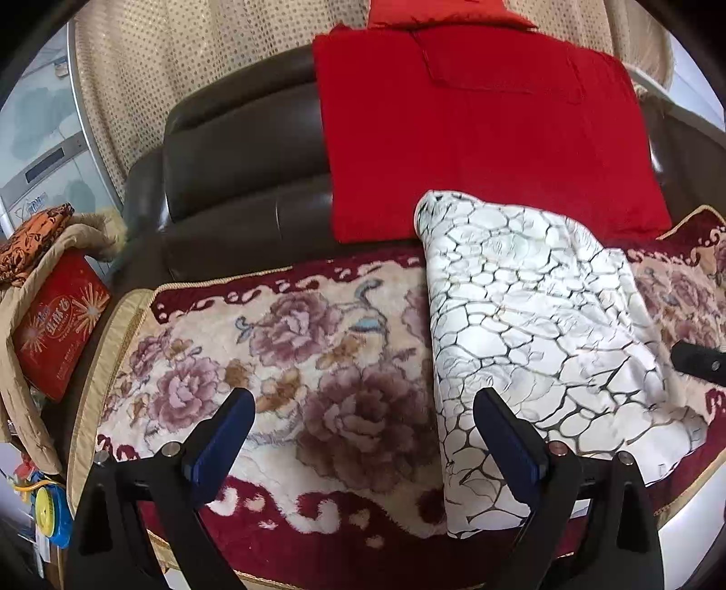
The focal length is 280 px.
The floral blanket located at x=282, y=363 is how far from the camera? Roughly 33.1 centimeters.
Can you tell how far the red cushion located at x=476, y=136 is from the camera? Roughly 42.9 centimeters.
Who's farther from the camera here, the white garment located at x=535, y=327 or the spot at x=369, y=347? The spot at x=369, y=347.
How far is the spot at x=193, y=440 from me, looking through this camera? Roughly 7.2 centimeters.
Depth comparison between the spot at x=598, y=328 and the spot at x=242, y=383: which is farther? The spot at x=242, y=383.
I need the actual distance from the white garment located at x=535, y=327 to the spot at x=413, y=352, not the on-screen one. Roughly 13.3 centimeters.
